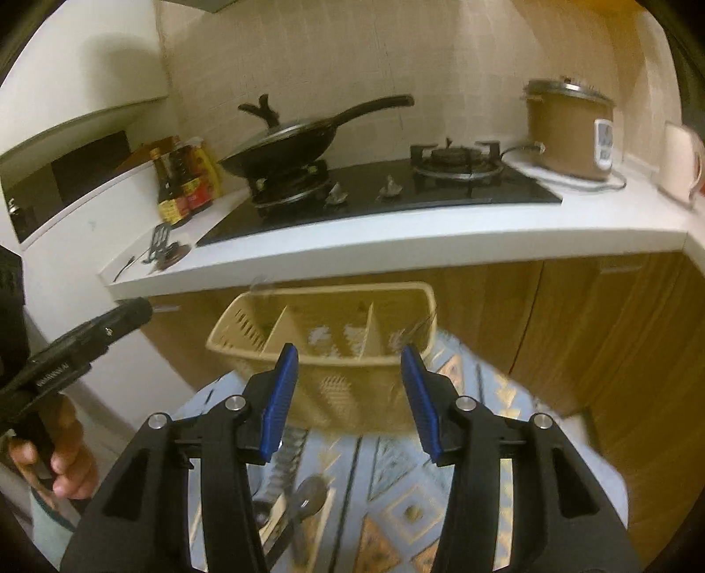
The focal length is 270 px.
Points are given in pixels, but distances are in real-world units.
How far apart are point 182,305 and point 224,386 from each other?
269mm

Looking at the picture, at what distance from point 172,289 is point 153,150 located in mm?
510

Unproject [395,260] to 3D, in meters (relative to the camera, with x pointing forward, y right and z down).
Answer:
(0.368, 0.060, -0.036)

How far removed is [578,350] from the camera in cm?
46.4

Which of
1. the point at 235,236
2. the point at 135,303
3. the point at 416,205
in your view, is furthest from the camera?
the point at 235,236

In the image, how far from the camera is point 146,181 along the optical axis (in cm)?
65.7

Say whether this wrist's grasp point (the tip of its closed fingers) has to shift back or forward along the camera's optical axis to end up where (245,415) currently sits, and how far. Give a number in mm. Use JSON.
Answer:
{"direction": "back", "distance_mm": 58}

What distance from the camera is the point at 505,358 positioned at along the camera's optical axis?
501 millimetres

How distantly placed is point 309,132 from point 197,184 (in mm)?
520

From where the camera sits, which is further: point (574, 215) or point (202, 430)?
point (574, 215)

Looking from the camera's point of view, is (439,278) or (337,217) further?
(337,217)

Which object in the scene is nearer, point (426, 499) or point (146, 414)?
point (426, 499)

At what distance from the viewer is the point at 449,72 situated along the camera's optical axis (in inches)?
23.91

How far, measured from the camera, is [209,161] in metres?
0.855

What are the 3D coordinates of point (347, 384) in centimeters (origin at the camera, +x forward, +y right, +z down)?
(18.7, -0.2, 7.0)

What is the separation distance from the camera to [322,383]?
0.193 metres

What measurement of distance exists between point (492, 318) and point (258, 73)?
0.985 m

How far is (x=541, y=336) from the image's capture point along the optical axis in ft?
1.480

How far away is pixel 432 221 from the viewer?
1.218ft

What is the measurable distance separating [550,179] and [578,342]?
1.226ft

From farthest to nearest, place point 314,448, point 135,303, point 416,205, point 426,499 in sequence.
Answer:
1. point 416,205
2. point 314,448
3. point 426,499
4. point 135,303

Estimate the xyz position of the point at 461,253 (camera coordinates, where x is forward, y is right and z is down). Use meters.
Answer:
(0.348, 0.150, -0.045)

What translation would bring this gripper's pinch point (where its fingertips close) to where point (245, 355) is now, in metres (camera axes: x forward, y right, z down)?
(0.064, -0.082, 0.016)

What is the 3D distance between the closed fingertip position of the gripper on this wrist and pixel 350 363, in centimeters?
3.9

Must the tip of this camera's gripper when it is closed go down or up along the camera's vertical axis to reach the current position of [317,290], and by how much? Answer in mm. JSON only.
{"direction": "up", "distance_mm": 33}

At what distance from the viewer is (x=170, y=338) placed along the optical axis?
61.8cm

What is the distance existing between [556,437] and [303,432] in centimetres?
27.8
